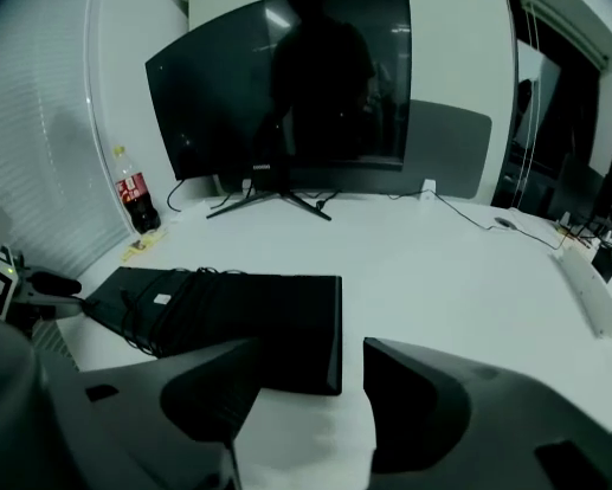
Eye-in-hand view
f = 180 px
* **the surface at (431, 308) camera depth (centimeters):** 17.9
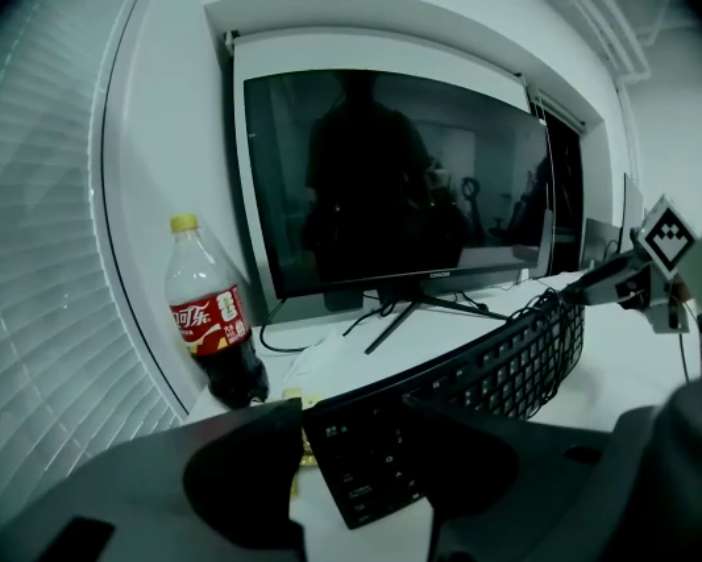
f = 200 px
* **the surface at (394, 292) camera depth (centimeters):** 47.8
